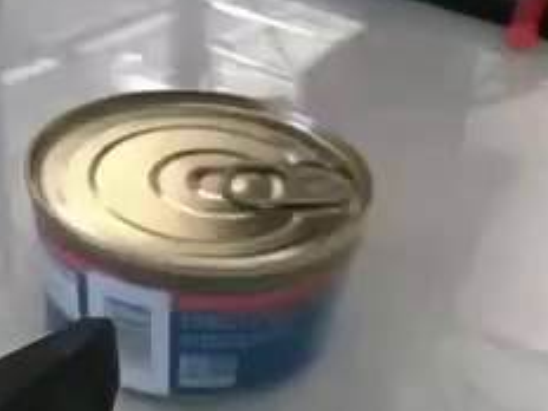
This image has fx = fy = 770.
From point (471, 15), how far is point (258, 289)? I need it in cm. -> ~37.8 centimeters
How distant is point (90, 355) from point (310, 246)? I need it in cm. -> ~7.5 centimeters
Please report the distance between the lens and point (527, 12). I need it in cm. -> ~46.0 centimeters
Tell me the distance from the viewpoint to point (60, 249). I need it in cm. -> ~16.4 centimeters
Which is farther out, point (90, 355) or point (265, 322)? -> point (265, 322)
